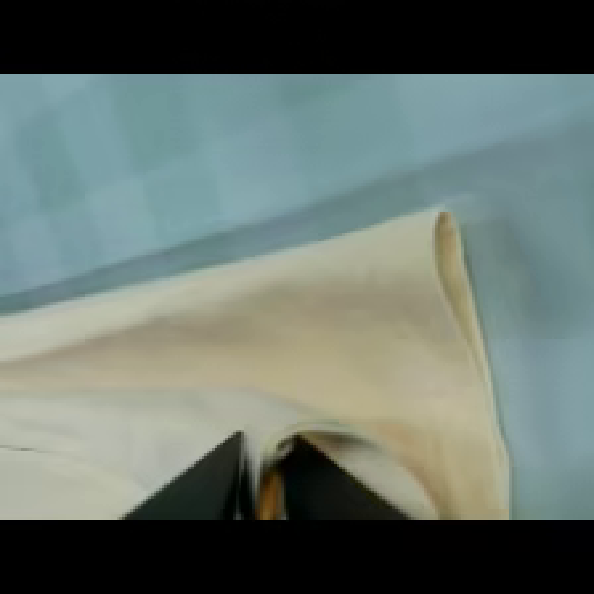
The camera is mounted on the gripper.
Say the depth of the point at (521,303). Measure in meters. 0.166 m
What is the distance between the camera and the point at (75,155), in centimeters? 28.2 cm
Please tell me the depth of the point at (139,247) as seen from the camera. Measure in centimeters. 27.6 cm
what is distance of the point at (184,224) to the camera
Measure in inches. 9.9 in
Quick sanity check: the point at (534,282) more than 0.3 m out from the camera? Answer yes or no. no
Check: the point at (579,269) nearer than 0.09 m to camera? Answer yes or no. no
